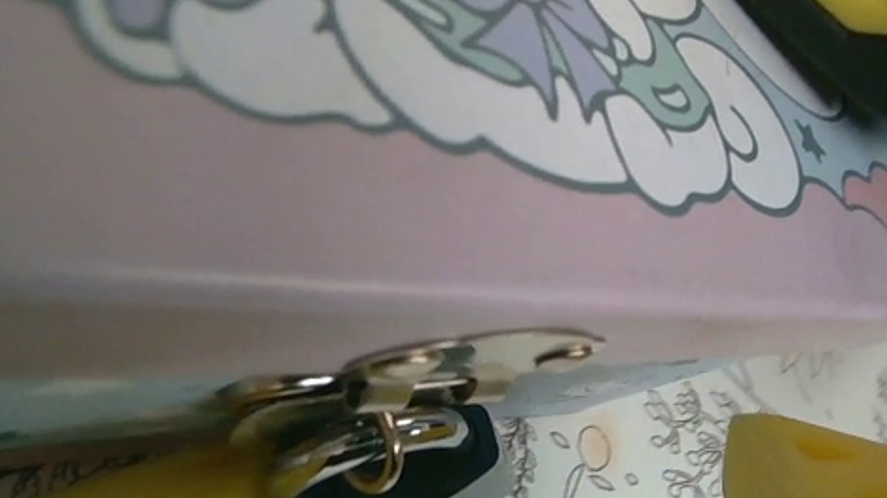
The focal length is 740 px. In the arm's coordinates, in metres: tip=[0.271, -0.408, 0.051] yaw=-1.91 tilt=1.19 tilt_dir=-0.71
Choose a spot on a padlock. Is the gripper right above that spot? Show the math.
Padlock: at (433, 489)
Spot straight below the gripper: (522, 449)
Offset right in the picture ≈ -0.016 m
Offset up in the picture ≈ -0.007 m
Picture right, in the arm's axes = (cos(yaw), sin(yaw)) = (cos(-1.91), sin(-1.91)) = (-0.333, -0.943)
Picture up, in the arm's axes = (-sin(yaw), cos(yaw)) = (0.943, -0.333)
Move = offset right × picture right + offset up × picture up = -0.016 × (-0.333, -0.943) + (-0.007) × (0.943, -0.333) = (-0.001, 0.017) m
Target = tip + move = (0.271, -0.408) + (-0.001, 0.017) = (0.270, -0.391) m
Distance to move = √((-0.001)² + 0.017²) = 0.017 m
Lined up (within 0.02 m)? 0.017 < 0.02, so yes
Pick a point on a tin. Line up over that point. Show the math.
Tin: at (275, 197)
Spot straight below the gripper: (522, 449)
Offset right in the picture ≈ -0.052 m
Offset up in the picture ≈ -0.002 m
Picture right, in the arm's axes = (cos(yaw), sin(yaw)) = (cos(-1.91), sin(-1.91)) = (-0.333, -0.943)
Picture up, in the arm's axes = (-sin(yaw), cos(yaw)) = (0.943, -0.333)
Move = offset right × picture right + offset up × picture up = -0.052 × (-0.333, -0.943) + (-0.002) × (0.943, -0.333) = (0.015, 0.050) m
Target = tip + move = (0.271, -0.408) + (0.015, 0.050) = (0.286, -0.358) m
Distance to move = √(0.015² + 0.050²) = 0.052 m
Lined up already (within 0.02 m)? 0.052 ≥ 0.02, so no
